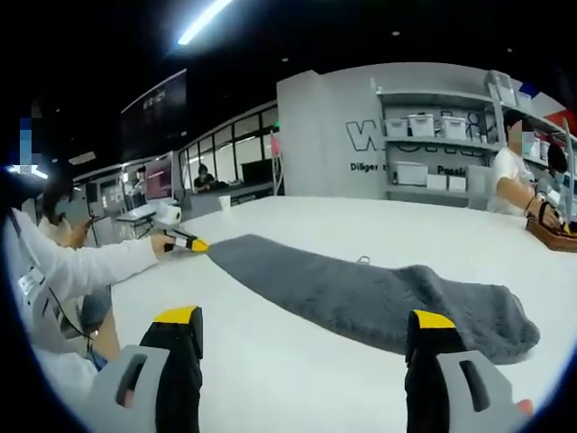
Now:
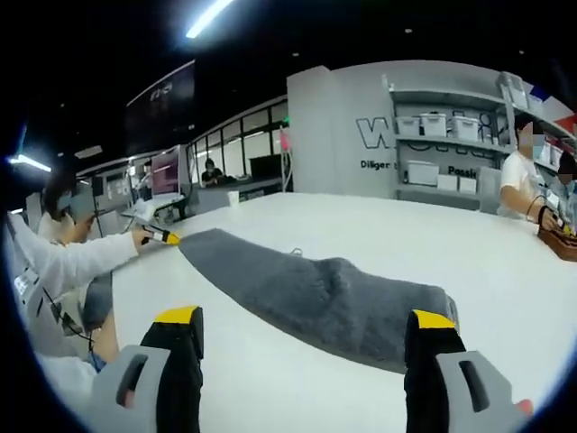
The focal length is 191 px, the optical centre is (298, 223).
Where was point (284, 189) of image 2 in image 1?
[275, 193]
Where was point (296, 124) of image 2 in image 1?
[286, 128]
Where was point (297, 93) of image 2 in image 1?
[287, 98]
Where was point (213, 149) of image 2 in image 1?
[205, 155]
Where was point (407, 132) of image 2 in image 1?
[395, 133]
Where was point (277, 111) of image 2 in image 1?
[267, 116]
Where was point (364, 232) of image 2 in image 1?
[349, 230]
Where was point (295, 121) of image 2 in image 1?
[285, 126]
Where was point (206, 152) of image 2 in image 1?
[198, 158]
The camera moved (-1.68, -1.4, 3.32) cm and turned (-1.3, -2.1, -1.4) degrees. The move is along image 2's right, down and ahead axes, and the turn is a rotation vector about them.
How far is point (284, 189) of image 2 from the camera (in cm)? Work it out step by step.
In image 1: (275, 193)
Lens distortion: small
With the camera's turn undone = (275, 193) rotated by (1.3, 2.1, 1.4) degrees = (283, 188)
Parallax in x = 283 − 284 = -1 px, too small to triangulate
Depth by eye ≈ 316.8 cm
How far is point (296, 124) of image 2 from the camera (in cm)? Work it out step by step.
In image 1: (286, 128)
Lens distortion: too large to triangulate
Depth by eye ≈ 284.3 cm
